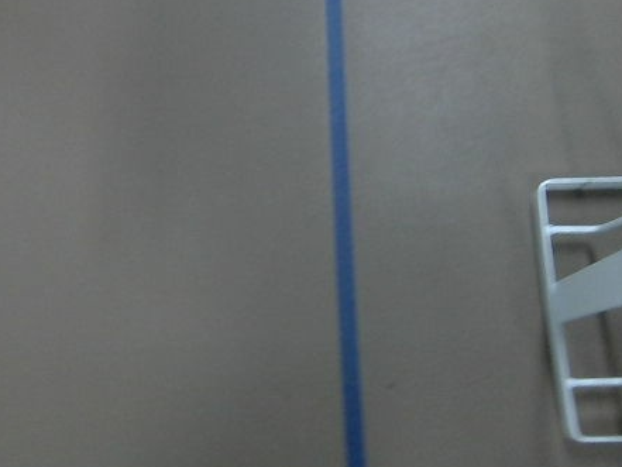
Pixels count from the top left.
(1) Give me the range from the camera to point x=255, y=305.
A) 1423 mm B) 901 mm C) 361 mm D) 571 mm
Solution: C
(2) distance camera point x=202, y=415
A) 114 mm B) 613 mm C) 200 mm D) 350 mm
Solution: D
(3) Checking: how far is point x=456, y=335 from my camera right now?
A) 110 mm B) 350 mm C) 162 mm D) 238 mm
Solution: B
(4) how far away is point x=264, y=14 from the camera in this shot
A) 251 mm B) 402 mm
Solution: B
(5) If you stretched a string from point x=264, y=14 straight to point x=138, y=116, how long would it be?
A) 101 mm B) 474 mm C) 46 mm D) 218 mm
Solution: A
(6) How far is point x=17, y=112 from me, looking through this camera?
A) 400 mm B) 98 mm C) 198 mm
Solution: A
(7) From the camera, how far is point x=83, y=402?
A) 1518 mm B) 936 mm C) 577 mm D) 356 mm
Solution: D
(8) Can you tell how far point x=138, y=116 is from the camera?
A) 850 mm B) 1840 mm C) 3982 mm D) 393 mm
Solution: D
